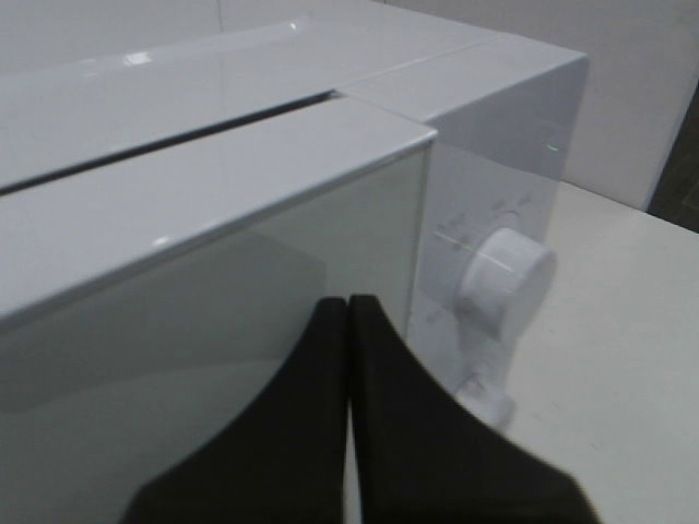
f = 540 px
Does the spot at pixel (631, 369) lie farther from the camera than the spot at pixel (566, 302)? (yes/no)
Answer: no
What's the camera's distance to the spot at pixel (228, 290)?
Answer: About 3.9 inches.
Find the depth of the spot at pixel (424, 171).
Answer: Roughly 5.0 inches.
